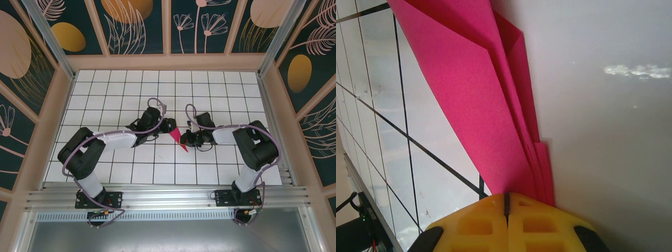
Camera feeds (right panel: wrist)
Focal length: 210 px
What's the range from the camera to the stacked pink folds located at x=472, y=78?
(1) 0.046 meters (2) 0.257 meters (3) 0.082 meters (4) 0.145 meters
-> 3
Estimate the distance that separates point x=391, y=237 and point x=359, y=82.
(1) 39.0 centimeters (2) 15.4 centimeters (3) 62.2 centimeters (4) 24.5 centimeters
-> 4
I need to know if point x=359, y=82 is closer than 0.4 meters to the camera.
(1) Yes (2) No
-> 1
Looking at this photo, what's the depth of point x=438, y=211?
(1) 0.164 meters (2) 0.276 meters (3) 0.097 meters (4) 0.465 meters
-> 1
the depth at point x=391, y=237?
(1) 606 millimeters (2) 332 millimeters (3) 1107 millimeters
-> 2
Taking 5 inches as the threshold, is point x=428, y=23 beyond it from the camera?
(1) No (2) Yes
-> 1
